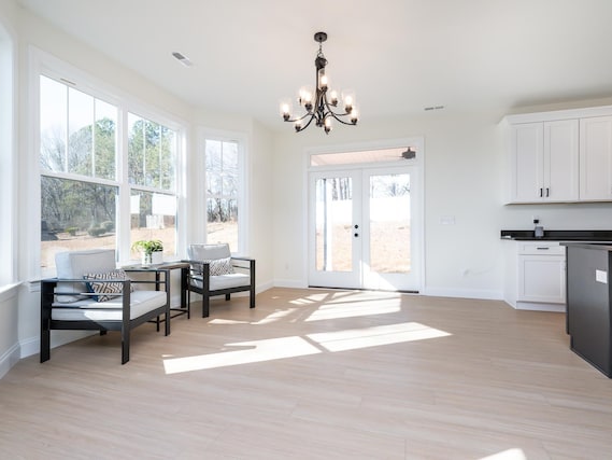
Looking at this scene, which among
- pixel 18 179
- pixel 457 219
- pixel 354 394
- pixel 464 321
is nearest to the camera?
pixel 354 394

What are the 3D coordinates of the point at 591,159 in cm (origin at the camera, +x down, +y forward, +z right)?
(-90, 418, 366)

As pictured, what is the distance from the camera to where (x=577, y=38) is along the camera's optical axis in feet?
9.73

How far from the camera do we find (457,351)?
2832 millimetres

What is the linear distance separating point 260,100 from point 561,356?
4.39 meters

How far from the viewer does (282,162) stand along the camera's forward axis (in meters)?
5.99

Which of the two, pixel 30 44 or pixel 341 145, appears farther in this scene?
pixel 341 145

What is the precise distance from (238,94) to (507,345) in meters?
4.20

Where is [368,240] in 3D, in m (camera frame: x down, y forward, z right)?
(0.18, 5.52, 1.05)

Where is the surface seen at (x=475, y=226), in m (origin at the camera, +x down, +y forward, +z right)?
(-0.05, 4.97, 2.58)

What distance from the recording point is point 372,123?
5.46 metres

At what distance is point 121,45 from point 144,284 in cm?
259

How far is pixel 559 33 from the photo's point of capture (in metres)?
2.91

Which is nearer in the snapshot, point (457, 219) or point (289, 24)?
point (289, 24)

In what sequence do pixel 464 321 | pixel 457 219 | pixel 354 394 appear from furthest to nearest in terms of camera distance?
pixel 457 219 → pixel 464 321 → pixel 354 394

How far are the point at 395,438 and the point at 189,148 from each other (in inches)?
171

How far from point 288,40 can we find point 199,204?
2.63 m

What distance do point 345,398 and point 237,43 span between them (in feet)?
10.5

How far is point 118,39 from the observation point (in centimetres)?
313

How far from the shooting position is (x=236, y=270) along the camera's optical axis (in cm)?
518

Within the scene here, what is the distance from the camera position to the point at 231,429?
1.77 meters

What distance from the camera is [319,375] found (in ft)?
7.90

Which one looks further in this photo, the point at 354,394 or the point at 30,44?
the point at 30,44
